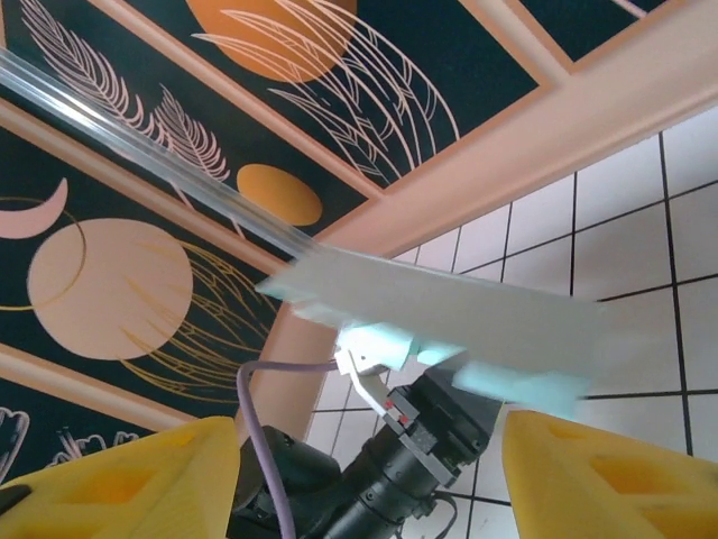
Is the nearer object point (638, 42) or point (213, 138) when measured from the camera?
point (638, 42)

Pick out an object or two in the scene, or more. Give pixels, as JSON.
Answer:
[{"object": "box", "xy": [449, 320]}]

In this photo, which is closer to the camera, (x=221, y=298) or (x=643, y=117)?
(x=643, y=117)

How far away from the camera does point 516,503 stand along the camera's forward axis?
0.285 ft

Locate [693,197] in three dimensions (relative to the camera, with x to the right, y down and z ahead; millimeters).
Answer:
(320, -73, 418)

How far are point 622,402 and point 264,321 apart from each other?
0.662 meters

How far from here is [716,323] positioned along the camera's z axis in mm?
351

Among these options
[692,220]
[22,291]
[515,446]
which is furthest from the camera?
[22,291]

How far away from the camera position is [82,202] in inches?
30.12

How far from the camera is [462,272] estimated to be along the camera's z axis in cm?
65.6

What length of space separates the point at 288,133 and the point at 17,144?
460 millimetres

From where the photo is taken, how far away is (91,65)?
70.0 cm

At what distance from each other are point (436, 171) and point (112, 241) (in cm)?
57.2

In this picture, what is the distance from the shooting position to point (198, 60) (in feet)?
2.073

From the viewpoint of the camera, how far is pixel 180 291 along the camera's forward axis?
81.8 centimetres

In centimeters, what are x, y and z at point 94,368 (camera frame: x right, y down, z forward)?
(-42.7, 15.3, 71.1)

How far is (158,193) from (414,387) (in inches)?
28.18

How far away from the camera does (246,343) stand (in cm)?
86.0
